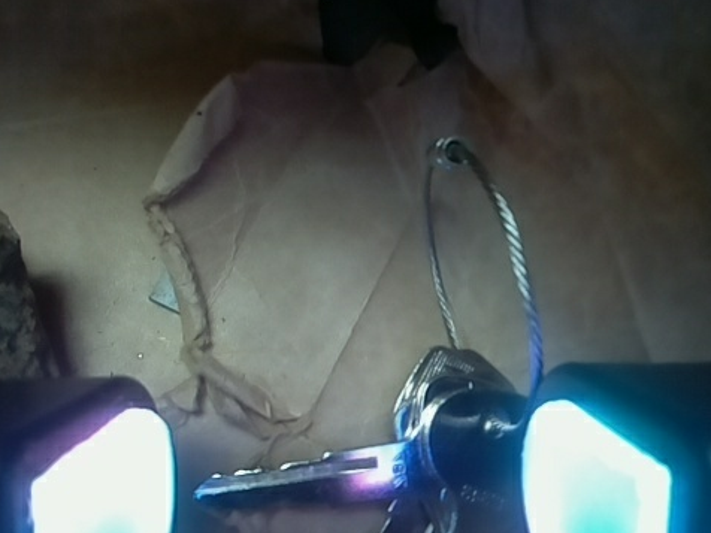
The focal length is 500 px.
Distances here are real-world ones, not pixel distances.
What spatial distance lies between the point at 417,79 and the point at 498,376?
0.063m

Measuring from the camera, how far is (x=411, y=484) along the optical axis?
8.5cm

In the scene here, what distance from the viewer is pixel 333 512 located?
0.281ft

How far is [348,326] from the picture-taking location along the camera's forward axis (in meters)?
0.097

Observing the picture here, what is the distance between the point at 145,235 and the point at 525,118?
7.6cm

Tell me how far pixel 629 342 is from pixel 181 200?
0.279ft

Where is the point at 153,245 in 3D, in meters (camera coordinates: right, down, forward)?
(-0.040, -0.004, 0.095)

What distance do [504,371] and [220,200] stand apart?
0.065m

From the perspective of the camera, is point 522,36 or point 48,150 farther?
point 48,150

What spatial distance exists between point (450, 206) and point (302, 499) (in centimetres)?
6.4

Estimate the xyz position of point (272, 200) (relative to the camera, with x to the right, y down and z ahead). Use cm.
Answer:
(-1.7, -1.3, 10.1)

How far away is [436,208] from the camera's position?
0.353 ft

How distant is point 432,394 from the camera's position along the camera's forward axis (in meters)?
0.090

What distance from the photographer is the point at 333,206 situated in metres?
0.104

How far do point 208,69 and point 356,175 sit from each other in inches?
1.66

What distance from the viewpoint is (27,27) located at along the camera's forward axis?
94 millimetres

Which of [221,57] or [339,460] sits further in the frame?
[221,57]

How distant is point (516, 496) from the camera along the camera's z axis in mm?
86

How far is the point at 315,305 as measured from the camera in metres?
0.097

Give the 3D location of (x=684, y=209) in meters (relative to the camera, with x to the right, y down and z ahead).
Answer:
(0.050, -0.008, 0.073)

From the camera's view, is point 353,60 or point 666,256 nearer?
point 666,256
